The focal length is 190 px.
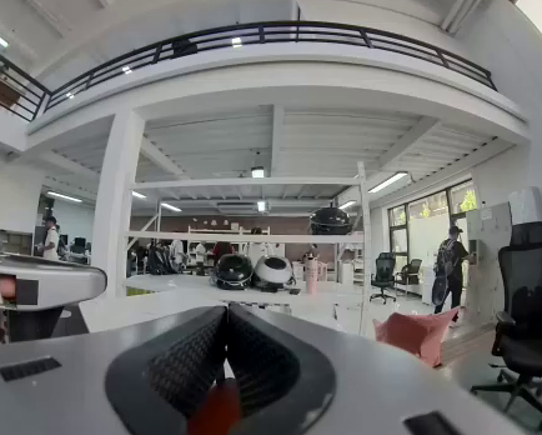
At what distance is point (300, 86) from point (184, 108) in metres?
1.02

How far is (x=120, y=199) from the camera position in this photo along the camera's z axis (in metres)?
1.24

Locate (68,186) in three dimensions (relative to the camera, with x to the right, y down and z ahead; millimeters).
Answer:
(-5104, -774, 3063)

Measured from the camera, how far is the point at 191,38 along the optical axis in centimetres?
158.5

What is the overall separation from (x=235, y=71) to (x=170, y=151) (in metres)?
1.80

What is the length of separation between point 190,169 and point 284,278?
281.3 cm

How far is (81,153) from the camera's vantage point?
2.06 meters

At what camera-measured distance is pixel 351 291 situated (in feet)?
4.63

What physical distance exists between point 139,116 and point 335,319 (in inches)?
107.82

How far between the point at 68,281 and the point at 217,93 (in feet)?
5.42

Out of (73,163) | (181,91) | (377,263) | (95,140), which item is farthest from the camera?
(377,263)

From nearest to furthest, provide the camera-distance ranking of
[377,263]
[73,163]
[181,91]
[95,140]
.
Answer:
[181,91] < [95,140] < [73,163] < [377,263]

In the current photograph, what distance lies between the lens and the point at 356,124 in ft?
7.35

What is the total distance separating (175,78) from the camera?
4.321 feet

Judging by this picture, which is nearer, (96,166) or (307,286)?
(307,286)

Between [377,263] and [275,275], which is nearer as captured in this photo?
[275,275]

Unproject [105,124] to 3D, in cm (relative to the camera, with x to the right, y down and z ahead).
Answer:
(-171.0, -101.2, 138.5)

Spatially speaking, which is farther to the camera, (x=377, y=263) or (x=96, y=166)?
(x=377, y=263)

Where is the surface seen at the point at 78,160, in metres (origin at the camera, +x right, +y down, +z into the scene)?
(-3.454, -1.053, 2.237)

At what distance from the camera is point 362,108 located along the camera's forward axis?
1952 mm

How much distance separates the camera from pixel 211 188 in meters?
1.60

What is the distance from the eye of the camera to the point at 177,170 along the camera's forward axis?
3100mm

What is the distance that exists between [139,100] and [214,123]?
0.94 meters
